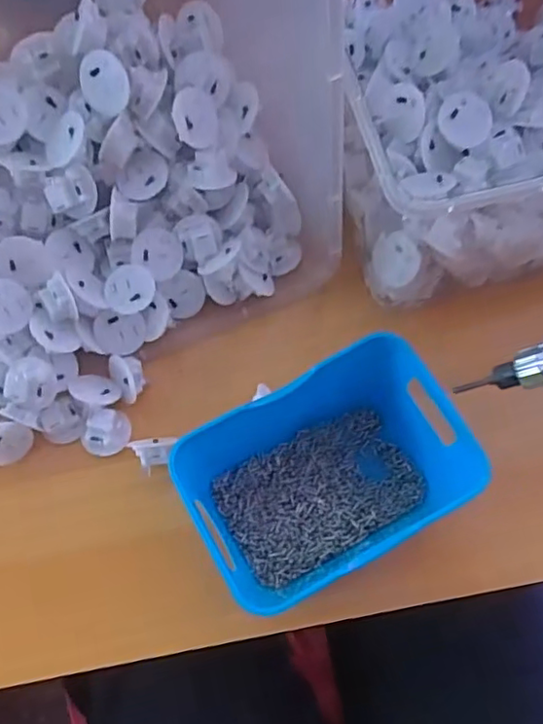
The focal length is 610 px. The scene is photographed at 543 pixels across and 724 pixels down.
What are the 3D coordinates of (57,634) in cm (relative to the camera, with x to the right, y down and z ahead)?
(-15.0, 19.1, 40.2)

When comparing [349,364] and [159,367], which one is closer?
[349,364]

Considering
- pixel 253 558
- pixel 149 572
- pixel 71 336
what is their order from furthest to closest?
1. pixel 149 572
2. pixel 71 336
3. pixel 253 558

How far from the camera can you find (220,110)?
1.333 feet

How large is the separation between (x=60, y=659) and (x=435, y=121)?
0.433 meters

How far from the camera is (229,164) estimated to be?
408 mm

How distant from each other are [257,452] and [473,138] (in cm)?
24.1

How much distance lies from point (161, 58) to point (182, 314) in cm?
16.1

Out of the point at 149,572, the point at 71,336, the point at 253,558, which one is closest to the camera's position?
the point at 253,558

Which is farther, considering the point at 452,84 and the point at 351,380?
the point at 452,84

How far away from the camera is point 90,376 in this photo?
1.328 ft

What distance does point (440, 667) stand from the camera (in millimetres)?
443

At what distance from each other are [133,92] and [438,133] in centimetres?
19.1

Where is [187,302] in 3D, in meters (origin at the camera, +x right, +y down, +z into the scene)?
(-0.058, -0.040, 0.422)

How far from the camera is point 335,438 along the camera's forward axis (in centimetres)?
39.0

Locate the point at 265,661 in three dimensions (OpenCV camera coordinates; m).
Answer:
(-0.005, 0.235, 0.453)

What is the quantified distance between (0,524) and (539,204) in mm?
419

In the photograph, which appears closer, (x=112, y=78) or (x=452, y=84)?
(x=112, y=78)

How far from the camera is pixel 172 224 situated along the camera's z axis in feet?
1.365

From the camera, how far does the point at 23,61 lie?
0.388m

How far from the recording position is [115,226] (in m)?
0.392

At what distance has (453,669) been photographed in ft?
1.439

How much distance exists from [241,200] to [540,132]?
0.199m
